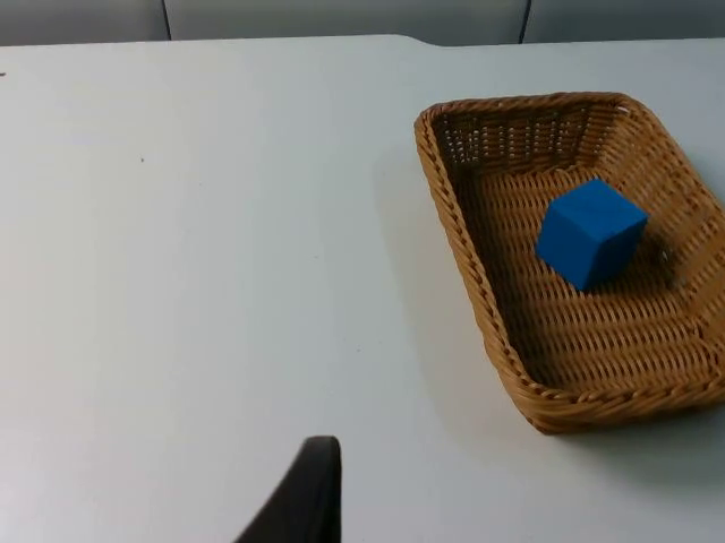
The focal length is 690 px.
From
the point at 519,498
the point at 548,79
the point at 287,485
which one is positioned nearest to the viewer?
the point at 287,485

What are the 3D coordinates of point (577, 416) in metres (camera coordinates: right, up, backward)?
(0.115, -0.073, -0.382)

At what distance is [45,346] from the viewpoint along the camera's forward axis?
0.47 meters

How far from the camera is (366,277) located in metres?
0.52

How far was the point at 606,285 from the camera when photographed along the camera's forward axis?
51.2 centimetres

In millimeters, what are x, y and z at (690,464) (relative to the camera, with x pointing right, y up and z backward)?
(199, -111, -432)

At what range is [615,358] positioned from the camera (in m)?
0.47

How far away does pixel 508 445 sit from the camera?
0.43m

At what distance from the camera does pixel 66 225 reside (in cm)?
54.7

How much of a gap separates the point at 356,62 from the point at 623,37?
0.34 meters

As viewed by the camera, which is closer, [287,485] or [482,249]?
[287,485]

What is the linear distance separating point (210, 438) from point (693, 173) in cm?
38.8

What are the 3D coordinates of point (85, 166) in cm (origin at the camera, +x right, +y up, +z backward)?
(-23.9, 10.0, -59.6)

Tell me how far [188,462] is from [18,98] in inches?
16.85

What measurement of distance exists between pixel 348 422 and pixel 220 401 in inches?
3.30

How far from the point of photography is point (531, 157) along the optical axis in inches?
23.42

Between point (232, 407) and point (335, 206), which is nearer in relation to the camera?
point (232, 407)

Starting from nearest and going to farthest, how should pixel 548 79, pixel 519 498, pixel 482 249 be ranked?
pixel 519 498 → pixel 482 249 → pixel 548 79

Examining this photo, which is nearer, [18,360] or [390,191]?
[18,360]

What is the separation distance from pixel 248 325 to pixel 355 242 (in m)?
0.11

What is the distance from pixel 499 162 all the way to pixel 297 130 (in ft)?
0.61

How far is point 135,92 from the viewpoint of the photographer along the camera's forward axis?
0.67 m

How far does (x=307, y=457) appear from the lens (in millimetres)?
103
